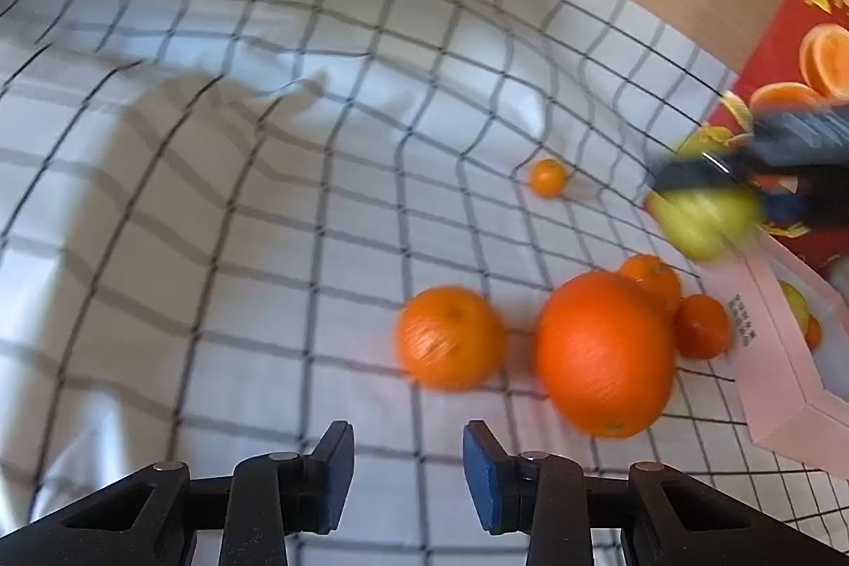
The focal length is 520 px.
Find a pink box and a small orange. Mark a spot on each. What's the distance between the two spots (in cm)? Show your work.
Pink box: pixel (822, 408), depth ≈ 26.2 cm
Small orange: pixel (448, 332), depth ≈ 20.6 cm
Offset across the image ≈ 26.9 cm
Depth offset = 26.2 - 20.6 = 5.6 cm
Straight-line distance = sqrt(offset across the image^2 + depth offset^2) = sqrt(26.9^2 + 5.6^2) = 27.5 cm
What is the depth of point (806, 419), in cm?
27.2
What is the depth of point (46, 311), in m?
0.152
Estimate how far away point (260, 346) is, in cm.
20.9
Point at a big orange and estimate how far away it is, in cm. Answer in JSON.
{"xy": [604, 338], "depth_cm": 20.9}
